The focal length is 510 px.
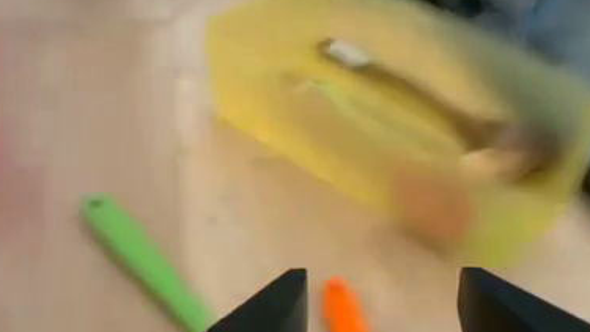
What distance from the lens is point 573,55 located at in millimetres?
2828

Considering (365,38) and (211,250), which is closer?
(211,250)

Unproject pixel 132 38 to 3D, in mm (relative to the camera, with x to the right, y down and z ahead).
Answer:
(-131, -103, 434)

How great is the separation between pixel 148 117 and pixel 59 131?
0.06m

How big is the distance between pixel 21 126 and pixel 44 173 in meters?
0.05

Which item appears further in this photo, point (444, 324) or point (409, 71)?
point (409, 71)

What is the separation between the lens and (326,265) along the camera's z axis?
0.939 ft

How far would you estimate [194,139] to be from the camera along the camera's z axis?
35.0cm

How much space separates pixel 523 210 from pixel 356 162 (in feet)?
0.34

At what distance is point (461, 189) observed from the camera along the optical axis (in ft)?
0.90

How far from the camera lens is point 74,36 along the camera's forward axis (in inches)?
16.46

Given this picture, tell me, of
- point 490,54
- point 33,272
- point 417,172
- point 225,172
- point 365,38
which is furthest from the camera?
point 365,38

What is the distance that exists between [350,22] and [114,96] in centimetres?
21.9

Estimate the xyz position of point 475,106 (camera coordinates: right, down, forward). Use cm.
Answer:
(15.2, -5.0, 42.0)

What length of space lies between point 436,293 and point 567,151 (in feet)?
0.48

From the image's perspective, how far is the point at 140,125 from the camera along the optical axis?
350 mm

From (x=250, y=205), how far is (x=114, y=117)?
11.6 centimetres

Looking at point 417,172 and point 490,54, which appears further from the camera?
point 490,54

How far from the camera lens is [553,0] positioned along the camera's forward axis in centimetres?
297.0

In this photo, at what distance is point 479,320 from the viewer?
90 millimetres

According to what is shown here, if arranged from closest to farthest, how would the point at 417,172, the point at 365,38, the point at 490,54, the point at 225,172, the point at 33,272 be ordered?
1. the point at 33,272
2. the point at 417,172
3. the point at 225,172
4. the point at 490,54
5. the point at 365,38

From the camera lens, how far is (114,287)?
25.2cm

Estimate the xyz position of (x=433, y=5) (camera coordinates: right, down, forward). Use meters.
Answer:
(0.172, -0.198, 0.631)
